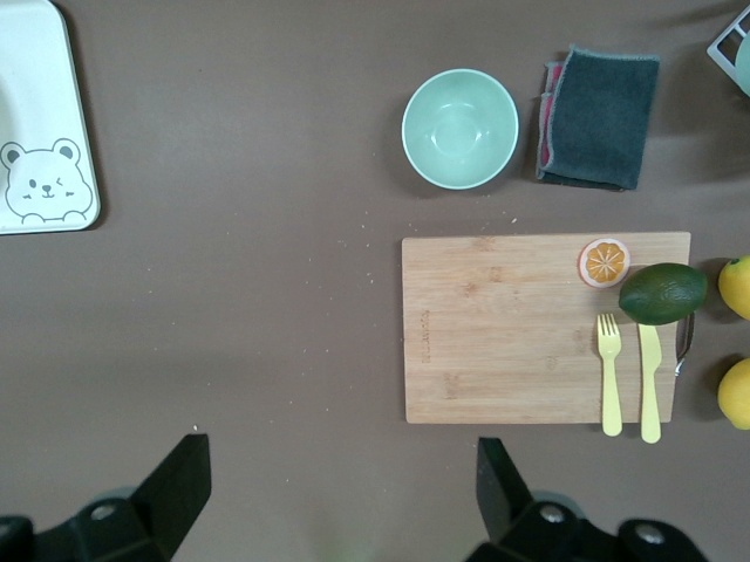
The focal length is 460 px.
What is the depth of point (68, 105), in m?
0.544
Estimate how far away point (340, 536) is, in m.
0.645
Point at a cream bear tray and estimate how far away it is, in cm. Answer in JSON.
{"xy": [48, 182], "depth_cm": 56.4}
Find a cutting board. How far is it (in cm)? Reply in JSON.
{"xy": [500, 310], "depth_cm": 54.4}
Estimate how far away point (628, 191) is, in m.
0.520
